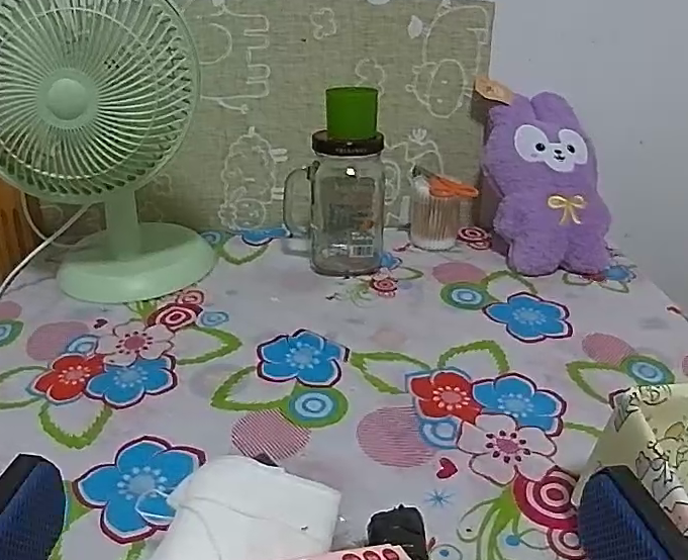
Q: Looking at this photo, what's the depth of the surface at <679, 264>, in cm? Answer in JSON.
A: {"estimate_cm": 86}
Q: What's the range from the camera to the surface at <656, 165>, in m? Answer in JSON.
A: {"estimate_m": 0.78}
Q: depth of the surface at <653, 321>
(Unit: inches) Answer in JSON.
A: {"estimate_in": 22}
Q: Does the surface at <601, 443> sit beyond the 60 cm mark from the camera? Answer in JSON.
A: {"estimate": false}
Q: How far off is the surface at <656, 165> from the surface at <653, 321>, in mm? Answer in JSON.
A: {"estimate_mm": 324}
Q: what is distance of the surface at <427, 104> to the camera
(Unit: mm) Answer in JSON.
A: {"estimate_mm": 728}
